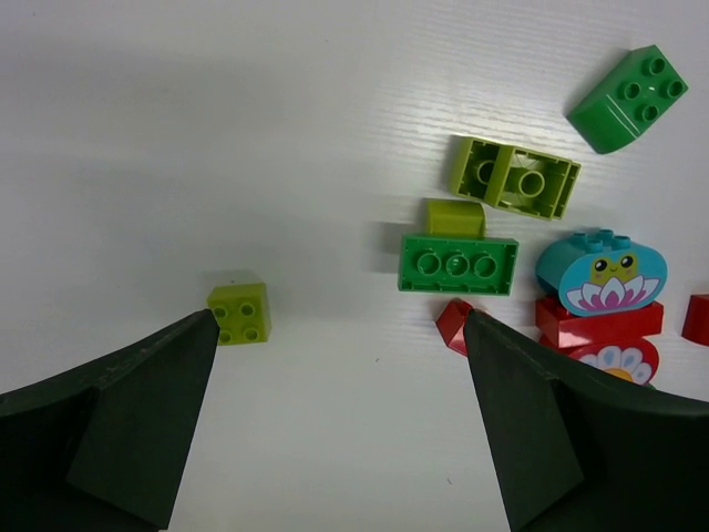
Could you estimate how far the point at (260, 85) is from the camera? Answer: About 0.234 m
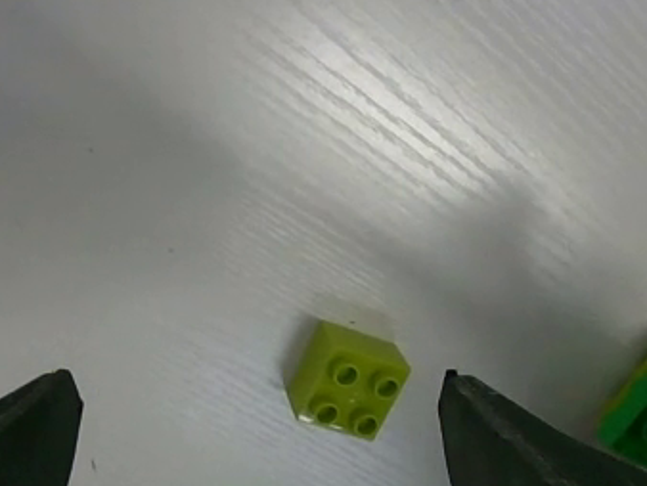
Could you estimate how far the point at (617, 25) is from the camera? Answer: About 0.252 m
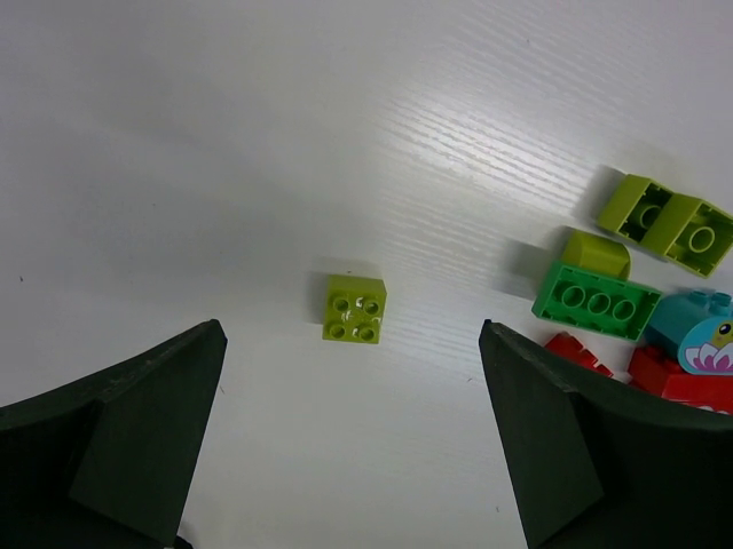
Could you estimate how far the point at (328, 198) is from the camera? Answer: About 0.236 m
